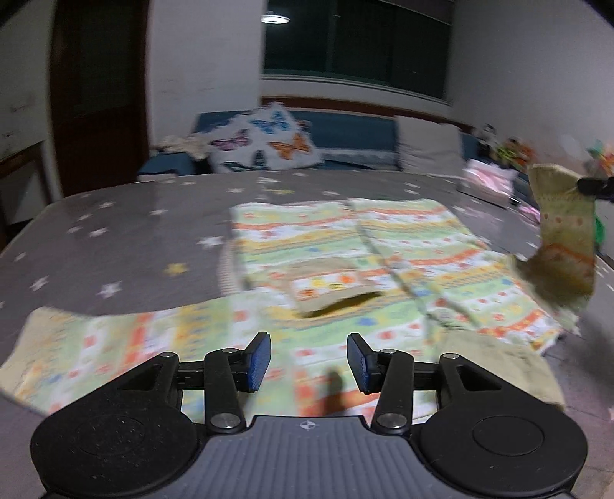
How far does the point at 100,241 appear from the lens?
0.989 ft

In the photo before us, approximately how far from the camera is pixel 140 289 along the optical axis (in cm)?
23.6

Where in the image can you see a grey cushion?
(430, 142)

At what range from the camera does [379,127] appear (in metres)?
1.780

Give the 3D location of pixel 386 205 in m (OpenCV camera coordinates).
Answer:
(0.119, -0.101, 0.429)

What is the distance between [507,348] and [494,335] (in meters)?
0.018

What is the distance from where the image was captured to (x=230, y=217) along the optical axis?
0.367m

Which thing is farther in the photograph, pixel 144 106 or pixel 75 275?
pixel 144 106

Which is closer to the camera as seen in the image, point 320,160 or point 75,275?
point 75,275

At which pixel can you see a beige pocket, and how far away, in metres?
(330, 286), 0.260 metres

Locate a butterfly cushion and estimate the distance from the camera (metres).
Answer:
(265,142), 1.408 metres

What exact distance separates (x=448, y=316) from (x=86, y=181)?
2.445m

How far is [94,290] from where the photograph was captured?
0.226 metres

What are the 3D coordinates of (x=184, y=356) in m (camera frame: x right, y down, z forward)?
(-0.086, 0.060, 0.177)

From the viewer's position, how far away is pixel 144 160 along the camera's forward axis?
165.1 cm

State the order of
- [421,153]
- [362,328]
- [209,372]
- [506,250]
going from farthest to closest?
[421,153]
[506,250]
[362,328]
[209,372]

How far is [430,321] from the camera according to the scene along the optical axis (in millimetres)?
222

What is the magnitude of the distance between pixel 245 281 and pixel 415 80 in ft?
10.098

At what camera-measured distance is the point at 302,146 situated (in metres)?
1.502

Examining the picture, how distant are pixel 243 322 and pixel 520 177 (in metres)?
2.304

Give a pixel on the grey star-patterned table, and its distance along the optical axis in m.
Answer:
(115,230), 0.326 m
